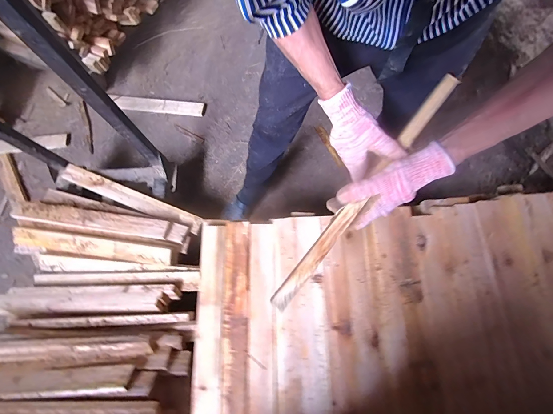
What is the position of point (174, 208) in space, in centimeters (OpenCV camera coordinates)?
(-31.8, 0.6, 89.0)

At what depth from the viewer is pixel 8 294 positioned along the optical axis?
0.80m

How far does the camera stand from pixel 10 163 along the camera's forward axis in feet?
3.84

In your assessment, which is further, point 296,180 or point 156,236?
point 296,180

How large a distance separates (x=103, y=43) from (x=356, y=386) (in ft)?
4.39

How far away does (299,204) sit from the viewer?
1107mm

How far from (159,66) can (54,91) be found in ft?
1.54

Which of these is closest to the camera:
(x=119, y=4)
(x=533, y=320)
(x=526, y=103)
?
(x=526, y=103)

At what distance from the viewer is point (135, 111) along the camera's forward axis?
3.985 feet

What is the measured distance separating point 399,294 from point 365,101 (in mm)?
899

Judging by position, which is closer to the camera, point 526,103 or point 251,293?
point 526,103

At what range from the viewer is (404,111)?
24.50 inches

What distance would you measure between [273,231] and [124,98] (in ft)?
3.31

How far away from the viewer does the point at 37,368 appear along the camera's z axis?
67.9cm

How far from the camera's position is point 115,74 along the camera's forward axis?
1.27 meters

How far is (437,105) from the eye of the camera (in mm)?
467

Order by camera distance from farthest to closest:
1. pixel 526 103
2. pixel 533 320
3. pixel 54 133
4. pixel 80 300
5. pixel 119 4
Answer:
1. pixel 54 133
2. pixel 119 4
3. pixel 80 300
4. pixel 533 320
5. pixel 526 103

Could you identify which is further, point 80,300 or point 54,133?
point 54,133

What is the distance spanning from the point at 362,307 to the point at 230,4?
1458 mm

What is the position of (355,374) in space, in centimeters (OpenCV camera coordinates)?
(15.4, 32.7, 56.0)

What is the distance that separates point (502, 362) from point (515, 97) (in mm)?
527

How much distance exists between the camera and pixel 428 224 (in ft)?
2.10

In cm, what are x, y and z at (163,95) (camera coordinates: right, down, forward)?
(-48.9, -48.2, 124.2)
